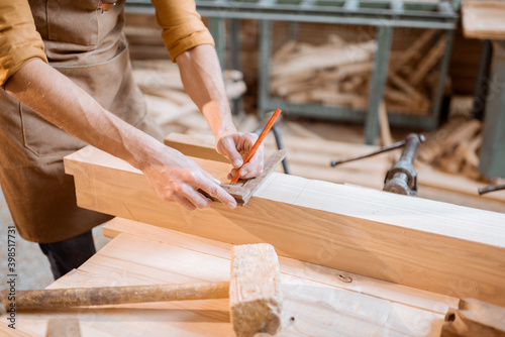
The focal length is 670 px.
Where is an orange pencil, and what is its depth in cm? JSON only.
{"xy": [258, 143], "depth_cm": 124.2}
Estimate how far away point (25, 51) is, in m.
1.204
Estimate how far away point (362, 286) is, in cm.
116.5
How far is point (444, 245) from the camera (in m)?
1.109
